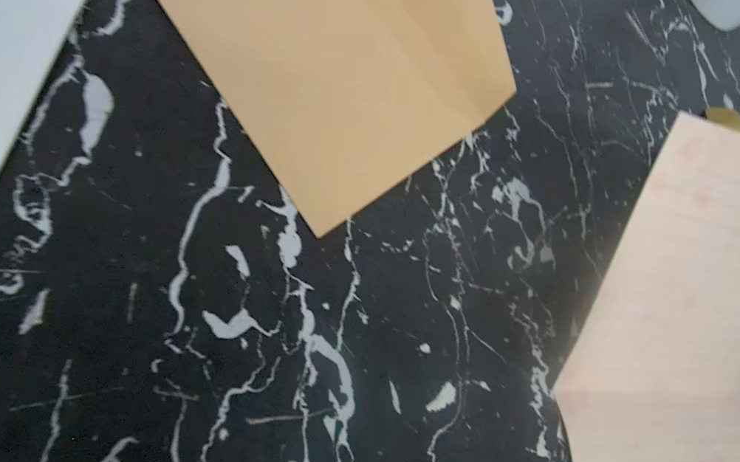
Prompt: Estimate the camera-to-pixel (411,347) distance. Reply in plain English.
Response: Roughly 0.179 metres.

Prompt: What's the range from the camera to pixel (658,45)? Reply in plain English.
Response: I'd say 0.373 metres.

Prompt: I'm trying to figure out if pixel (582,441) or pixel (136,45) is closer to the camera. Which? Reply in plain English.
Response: Pixel (136,45) is in front.

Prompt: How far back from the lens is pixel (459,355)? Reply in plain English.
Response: Roughly 0.189 metres from the viewpoint.

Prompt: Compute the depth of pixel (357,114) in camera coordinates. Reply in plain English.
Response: 0.206 metres or so.

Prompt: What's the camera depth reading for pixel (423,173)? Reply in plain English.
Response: Estimated at 0.214 metres.

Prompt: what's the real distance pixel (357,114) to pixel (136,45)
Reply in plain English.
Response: It's about 0.085 metres.

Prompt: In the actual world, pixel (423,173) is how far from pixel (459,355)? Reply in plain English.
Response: It comes to 0.072 metres.

